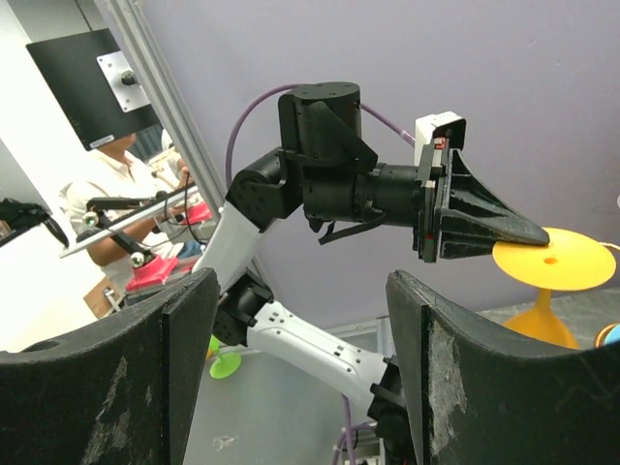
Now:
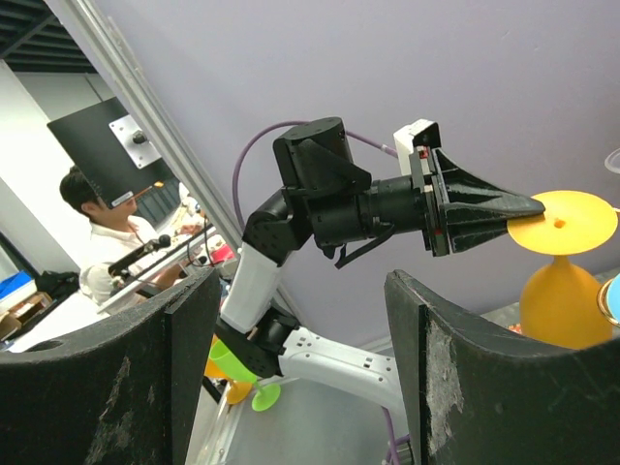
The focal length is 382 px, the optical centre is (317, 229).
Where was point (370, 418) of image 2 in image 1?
[327, 401]
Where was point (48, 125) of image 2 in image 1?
[28, 46]
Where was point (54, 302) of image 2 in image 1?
[13, 233]
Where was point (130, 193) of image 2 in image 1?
[111, 136]
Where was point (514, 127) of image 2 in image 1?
[520, 139]
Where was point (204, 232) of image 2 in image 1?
[185, 191]
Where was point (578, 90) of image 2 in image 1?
[589, 113]
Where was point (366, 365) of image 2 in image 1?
[337, 353]
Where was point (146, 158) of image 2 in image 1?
[133, 102]
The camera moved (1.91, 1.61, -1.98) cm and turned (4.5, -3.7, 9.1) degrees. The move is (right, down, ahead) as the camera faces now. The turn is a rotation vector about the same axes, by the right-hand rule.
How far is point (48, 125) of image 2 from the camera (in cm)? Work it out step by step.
Same point in image 1: (28, 46)
Lens distortion: small
Corrected for the turn = (28, 46) rotated by (-4.5, 3.7, -9.1) degrees = (52, 131)
Parallax in y = 131 - 125 = 6 px, too small to triangulate
Depth by eye ~ 75.9 cm
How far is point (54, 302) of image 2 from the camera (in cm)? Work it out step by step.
Same point in image 1: (13, 233)
Lens distortion: small
Corrected for the turn = (13, 233) rotated by (-4.5, 3.7, -9.1) degrees = (55, 306)
Parallax in y = 306 - 302 = 4 px, too small to triangulate
Depth by eye ~ 264.9 cm
